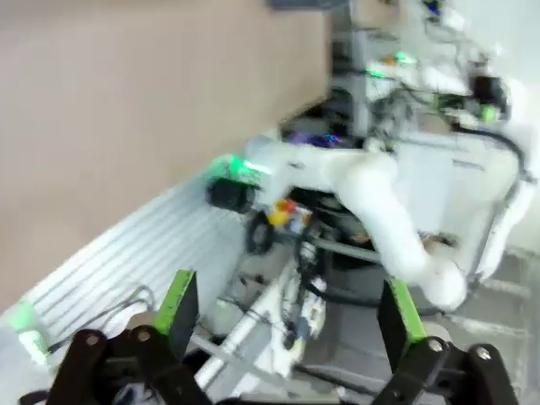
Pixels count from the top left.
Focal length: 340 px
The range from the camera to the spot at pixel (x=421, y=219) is 1.94 meters.
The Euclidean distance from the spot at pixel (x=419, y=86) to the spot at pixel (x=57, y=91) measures 1.76 meters.
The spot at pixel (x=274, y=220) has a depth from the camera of 1.05 meters.
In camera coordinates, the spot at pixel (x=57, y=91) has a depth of 0.34 meters.
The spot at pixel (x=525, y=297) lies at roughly 2.78 meters from the camera.
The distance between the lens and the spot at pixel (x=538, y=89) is 2.38 meters.
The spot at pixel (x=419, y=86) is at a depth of 1.64 meters.
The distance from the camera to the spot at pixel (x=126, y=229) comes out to 0.65 meters.
